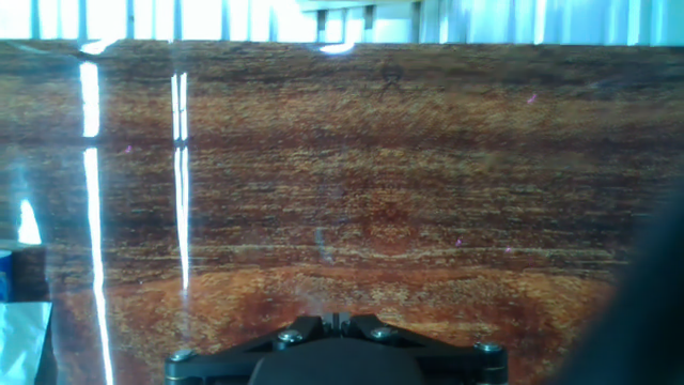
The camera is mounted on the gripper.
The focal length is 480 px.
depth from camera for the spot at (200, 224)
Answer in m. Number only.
0.415
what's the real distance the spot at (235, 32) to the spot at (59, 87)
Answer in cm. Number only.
15.5
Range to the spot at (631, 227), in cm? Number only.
41.5
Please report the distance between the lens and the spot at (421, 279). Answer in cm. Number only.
41.8
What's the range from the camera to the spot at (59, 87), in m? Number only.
0.407
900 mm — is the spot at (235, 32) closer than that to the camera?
yes
